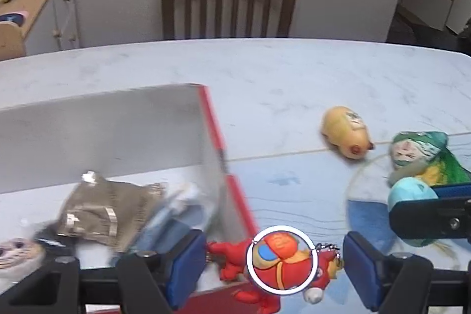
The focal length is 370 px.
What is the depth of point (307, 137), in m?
0.482
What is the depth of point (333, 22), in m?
1.430
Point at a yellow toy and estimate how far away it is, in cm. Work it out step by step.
Pixel: (344, 128)
Opposite edges: (327, 110), (365, 153)
Span in the image = sqrt((365 - 327)^2 + (153 - 110)^2) = 57 px
Real span: about 7.3 cm
Depth = focal length * real span / span in the image = 370 * 7.3 / 57 = 47.4 cm
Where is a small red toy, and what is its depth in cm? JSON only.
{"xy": [283, 267], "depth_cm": 14.3}
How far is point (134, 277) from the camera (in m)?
0.085
